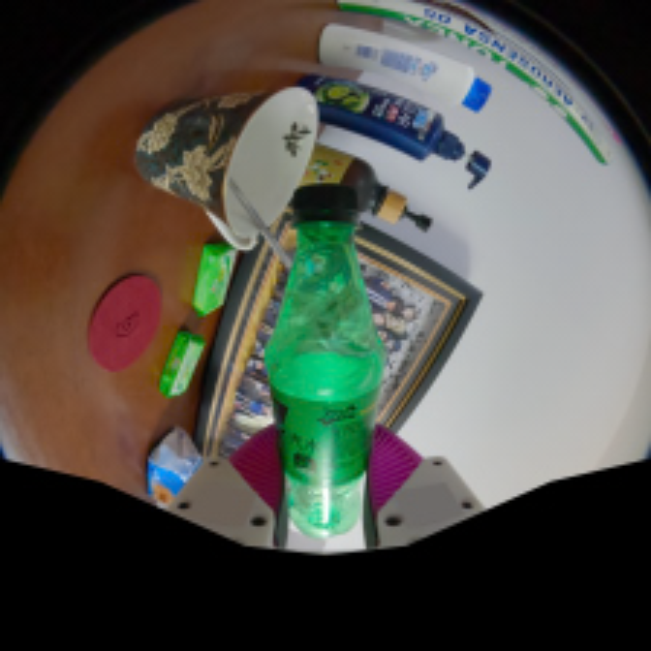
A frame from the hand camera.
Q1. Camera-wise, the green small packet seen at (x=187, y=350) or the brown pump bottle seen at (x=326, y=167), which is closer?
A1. the brown pump bottle

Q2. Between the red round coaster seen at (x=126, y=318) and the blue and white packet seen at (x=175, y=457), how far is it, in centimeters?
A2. about 24.2 centimetres

